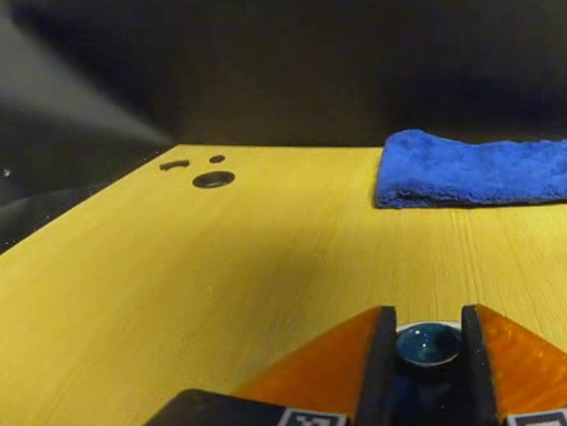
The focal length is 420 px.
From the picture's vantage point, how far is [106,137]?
0.621 m

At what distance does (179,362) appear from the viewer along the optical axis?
0.234 meters

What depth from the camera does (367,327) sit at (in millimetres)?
143

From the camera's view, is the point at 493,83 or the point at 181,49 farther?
the point at 181,49

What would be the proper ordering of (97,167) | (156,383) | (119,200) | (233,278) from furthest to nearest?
(97,167), (119,200), (233,278), (156,383)

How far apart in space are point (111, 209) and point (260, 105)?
24.8 cm

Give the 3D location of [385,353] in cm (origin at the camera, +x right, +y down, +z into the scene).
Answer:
(2.9, 5.3, 12.2)

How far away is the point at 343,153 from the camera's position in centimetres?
53.5

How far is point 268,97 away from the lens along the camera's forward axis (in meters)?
0.509

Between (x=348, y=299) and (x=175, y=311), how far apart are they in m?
0.123

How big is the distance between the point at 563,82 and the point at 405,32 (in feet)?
0.687

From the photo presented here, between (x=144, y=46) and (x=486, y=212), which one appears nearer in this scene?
(x=486, y=212)

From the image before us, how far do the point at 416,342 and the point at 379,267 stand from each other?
0.171 meters

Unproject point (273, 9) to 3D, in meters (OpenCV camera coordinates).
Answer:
(-0.026, -0.259, 0.414)

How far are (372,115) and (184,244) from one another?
29.0 cm

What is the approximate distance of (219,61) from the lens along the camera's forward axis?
1.599ft

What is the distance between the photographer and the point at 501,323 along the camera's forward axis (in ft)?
0.412

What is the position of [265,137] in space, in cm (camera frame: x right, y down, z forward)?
(-2.7, -11.7, 55.7)

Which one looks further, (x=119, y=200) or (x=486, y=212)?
(x=119, y=200)

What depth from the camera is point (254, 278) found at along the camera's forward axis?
31.0 centimetres

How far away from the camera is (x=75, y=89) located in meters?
0.569

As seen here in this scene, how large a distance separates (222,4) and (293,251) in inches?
13.12

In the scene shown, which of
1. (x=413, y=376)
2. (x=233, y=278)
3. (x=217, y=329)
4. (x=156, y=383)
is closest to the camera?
(x=413, y=376)
